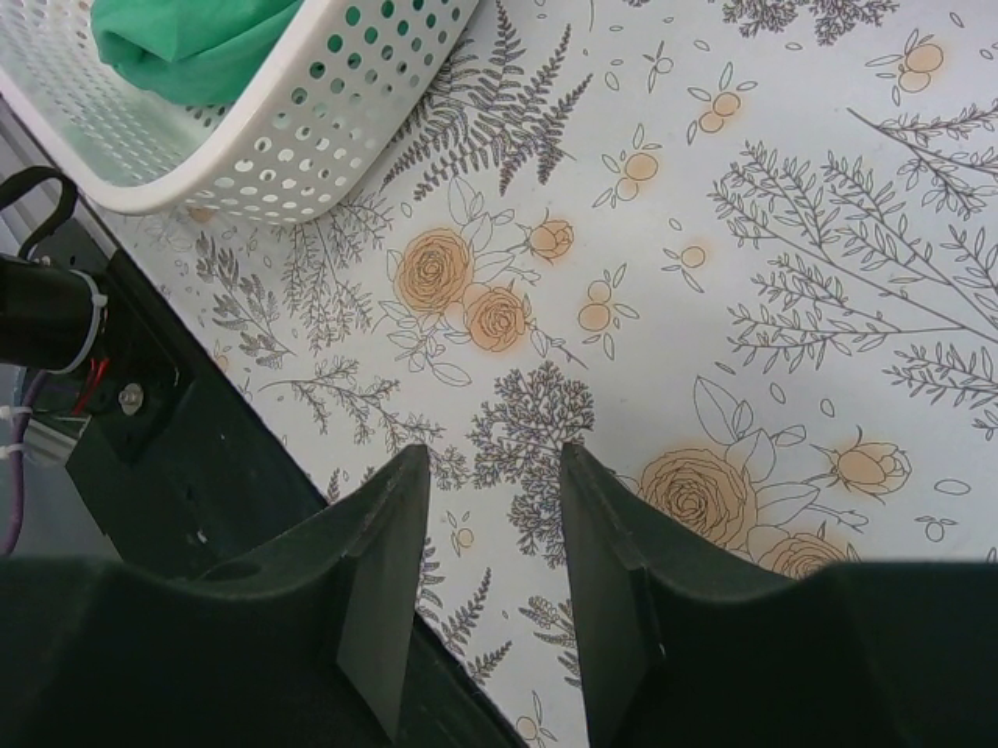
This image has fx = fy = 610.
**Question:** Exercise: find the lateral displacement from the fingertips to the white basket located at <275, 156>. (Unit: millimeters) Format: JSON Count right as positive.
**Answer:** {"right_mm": -88}

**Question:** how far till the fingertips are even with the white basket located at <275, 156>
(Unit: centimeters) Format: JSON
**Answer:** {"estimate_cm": 14.1}

